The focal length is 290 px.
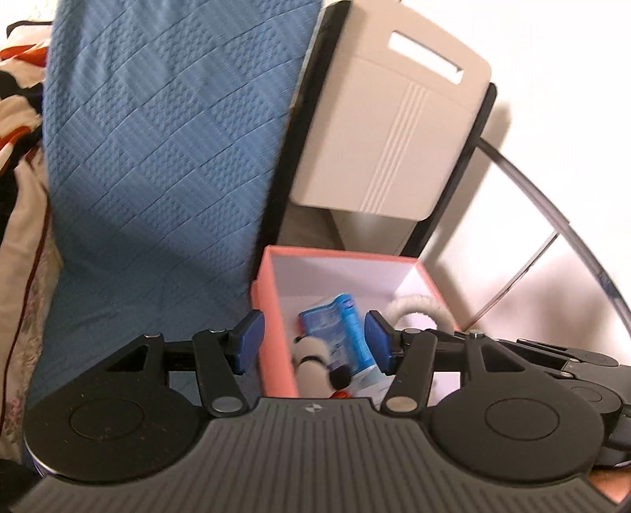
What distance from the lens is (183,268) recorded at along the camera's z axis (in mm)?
475

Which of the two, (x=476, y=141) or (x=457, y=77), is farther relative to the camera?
(x=476, y=141)

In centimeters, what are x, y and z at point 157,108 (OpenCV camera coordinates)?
(-20.1, -17.8, 30.6)

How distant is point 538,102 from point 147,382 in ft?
2.376

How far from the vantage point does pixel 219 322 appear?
17.72 inches

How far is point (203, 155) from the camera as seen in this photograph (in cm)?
36.3

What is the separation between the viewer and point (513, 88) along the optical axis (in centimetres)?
49.3

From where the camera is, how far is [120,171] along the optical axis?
13.29 inches

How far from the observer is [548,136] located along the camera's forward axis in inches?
16.54

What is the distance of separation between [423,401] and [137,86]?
40.8cm

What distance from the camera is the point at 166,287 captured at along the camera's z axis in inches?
18.03

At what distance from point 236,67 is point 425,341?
356 mm

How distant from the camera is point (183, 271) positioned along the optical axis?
476 millimetres

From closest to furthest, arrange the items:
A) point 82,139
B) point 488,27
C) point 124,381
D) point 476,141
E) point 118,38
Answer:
point 124,381 → point 118,38 → point 82,139 → point 476,141 → point 488,27

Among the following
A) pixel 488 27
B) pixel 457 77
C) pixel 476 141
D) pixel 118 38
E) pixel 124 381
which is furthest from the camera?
pixel 488 27

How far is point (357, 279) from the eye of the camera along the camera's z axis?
55.2 centimetres

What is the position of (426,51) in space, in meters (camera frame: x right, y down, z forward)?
(0.171, -0.303, 0.355)

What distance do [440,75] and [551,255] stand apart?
36.9 centimetres

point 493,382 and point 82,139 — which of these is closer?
point 493,382

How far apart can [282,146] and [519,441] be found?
15.59 inches

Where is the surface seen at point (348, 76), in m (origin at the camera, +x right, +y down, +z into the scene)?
(0.044, -0.233, 0.349)

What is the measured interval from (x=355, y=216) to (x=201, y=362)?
1129mm

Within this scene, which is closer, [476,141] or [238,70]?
[238,70]
